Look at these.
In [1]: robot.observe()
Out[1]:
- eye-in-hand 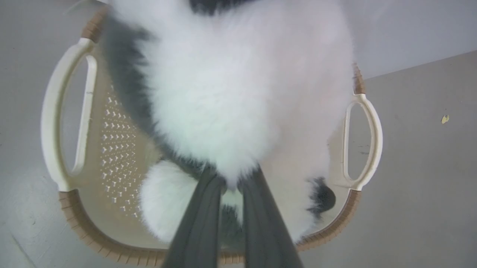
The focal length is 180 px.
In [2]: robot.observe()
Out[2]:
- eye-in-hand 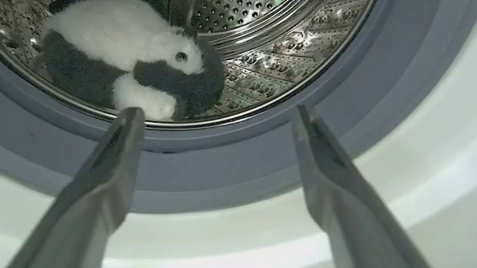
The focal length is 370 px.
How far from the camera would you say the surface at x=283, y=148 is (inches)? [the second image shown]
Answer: The depth is 11.3 inches.
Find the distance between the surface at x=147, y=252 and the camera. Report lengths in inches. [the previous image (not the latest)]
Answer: Roughly 5.9 inches from the viewpoint.
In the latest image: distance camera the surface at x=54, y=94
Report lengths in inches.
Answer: The surface at x=54, y=94 sits about 12.4 inches away.
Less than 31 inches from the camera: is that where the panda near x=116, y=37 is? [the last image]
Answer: Yes
